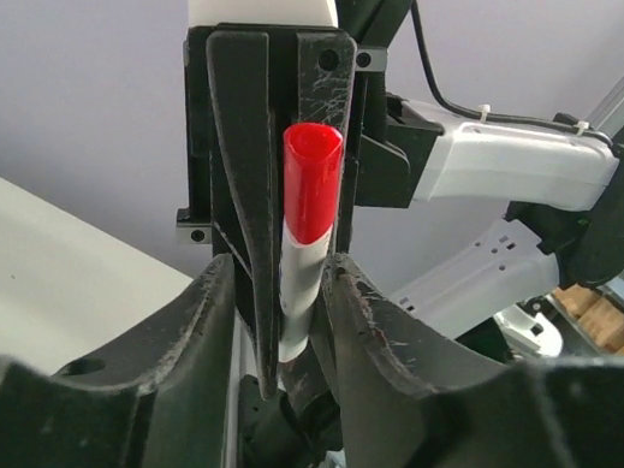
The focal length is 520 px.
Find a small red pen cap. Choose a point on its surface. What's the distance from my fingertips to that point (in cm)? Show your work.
Where the fingertips would meet: pixel (283, 265), depth: about 14.9 cm
Small red pen cap: pixel (313, 141), depth: about 10.3 cm
Forward = object depth - fingertip depth = 10.3 - 14.9 = -4.6 cm
Right of the fingertips: about 0.6 cm
Down from the fingertips: about -3.0 cm
Total distance = sqrt(forward^2 + right^2 + down^2) = sqrt((-4.6)^2 + 0.6^2 + (-3.0)^2) = 5.5 cm
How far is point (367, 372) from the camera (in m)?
0.082
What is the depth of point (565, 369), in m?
0.034
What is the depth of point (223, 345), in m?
0.116
